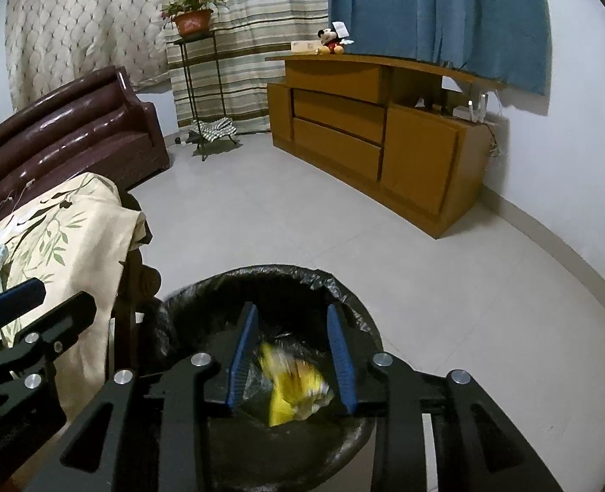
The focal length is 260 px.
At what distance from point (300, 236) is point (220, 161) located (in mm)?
1034

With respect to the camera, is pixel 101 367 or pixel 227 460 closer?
pixel 101 367

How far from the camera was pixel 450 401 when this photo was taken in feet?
0.189

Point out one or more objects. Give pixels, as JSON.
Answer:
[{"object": "yellow wrapper", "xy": [289, 390]}]

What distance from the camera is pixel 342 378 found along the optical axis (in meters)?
0.077

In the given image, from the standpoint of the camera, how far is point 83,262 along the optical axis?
176 mm

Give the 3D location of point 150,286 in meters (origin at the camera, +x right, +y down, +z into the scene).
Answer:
(-0.395, 0.105, 0.595)

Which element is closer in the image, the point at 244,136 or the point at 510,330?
the point at 510,330

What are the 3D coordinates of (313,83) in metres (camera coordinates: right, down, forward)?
(0.064, -0.821, 1.147)

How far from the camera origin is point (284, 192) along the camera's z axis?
1370 mm

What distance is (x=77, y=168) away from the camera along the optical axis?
1189 mm

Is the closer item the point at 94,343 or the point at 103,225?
the point at 94,343

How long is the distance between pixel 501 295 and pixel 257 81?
2124mm

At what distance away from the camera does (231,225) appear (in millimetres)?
1180

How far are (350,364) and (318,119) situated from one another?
1430 millimetres

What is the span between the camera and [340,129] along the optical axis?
1.212 m

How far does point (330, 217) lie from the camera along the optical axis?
1.187 meters

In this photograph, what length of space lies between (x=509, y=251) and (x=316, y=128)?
3.921 feet
